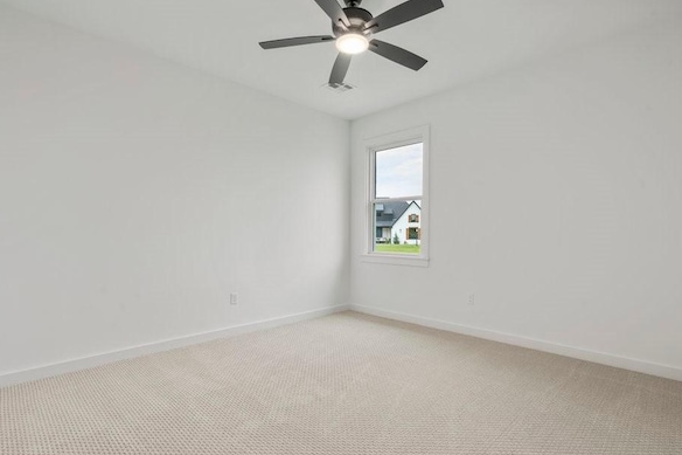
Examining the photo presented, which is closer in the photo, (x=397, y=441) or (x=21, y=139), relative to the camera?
(x=397, y=441)

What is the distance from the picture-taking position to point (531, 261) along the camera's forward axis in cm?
343

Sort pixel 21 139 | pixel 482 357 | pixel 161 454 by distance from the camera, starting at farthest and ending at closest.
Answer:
1. pixel 482 357
2. pixel 21 139
3. pixel 161 454

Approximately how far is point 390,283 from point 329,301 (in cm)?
83

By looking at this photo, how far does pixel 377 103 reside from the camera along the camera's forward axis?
176 inches

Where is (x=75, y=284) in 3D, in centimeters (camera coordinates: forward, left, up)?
(291, 202, -44)

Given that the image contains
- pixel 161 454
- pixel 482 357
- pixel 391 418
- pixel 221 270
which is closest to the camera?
pixel 161 454

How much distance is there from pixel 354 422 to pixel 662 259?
2.51 metres

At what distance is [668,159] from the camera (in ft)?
8.93

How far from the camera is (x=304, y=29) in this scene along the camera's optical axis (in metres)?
2.88

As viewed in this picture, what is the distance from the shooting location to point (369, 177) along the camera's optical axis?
4.97m

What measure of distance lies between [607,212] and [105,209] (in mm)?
3990

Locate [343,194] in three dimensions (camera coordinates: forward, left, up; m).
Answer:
(5.06, -0.04, 0.43)

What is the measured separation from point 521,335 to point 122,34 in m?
4.23

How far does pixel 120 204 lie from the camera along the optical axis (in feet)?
10.3

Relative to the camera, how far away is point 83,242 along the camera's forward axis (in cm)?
295

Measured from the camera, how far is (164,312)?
3402mm

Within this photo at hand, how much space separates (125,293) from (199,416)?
150cm

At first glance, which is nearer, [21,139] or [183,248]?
[21,139]

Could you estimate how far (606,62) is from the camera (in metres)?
3.01

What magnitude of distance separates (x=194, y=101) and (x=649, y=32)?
3.76 metres

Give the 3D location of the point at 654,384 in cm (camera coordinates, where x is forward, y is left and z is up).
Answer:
(260, -218, -109)

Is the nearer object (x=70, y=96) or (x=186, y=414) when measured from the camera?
(x=186, y=414)
